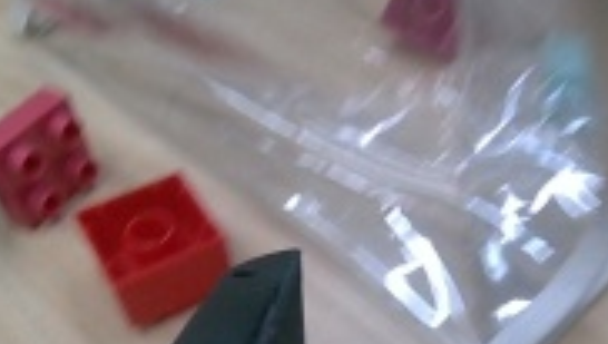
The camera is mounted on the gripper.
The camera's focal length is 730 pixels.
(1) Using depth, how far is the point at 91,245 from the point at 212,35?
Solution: ~135 mm
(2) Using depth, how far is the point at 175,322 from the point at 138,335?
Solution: ~10 mm
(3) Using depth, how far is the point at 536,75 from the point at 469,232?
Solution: ~86 mm
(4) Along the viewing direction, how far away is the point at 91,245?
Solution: Roughly 201 mm.
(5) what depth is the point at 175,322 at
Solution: It's 206 mm away.
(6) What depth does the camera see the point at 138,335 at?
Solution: 205 mm.
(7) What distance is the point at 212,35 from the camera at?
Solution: 312 mm or so.
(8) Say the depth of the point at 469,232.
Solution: It's about 219 mm away.
